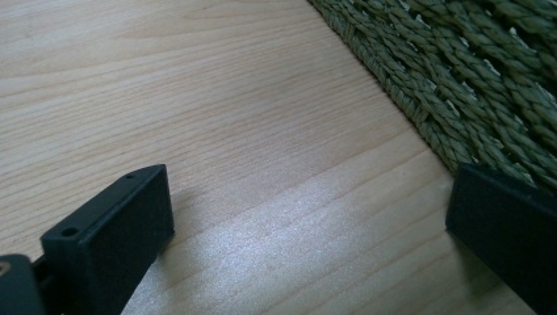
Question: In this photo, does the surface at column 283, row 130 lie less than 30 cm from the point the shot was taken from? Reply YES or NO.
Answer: YES.

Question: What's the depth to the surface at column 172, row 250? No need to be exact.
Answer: 13 cm.

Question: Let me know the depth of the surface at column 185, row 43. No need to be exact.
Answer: 18 cm.

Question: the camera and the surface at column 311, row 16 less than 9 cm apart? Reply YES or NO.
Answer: NO.

